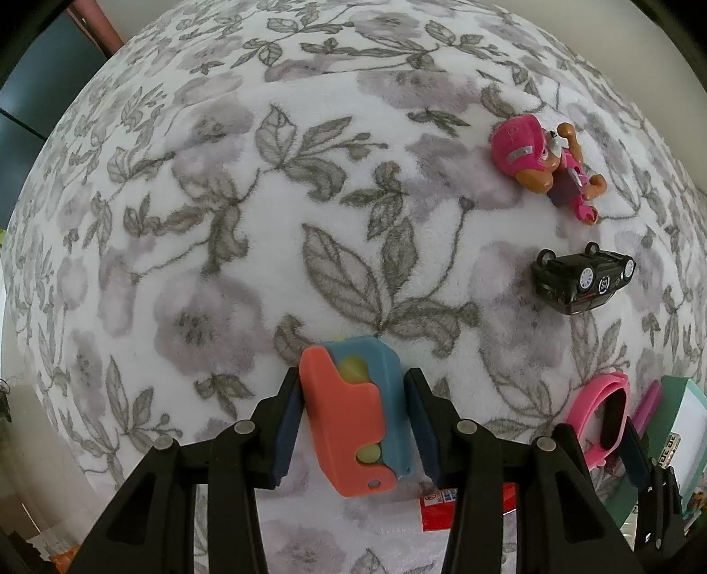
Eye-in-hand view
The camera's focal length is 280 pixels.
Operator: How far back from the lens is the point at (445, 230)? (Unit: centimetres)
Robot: ~12.9 cm
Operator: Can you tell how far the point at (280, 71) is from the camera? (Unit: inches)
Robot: ~6.0 in
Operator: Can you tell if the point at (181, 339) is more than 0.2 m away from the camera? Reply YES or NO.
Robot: NO
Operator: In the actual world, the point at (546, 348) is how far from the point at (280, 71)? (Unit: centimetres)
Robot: ~24.7 cm
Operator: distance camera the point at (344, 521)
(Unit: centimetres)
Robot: ~10.8 cm
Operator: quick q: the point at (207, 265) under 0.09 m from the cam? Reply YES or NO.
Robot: NO
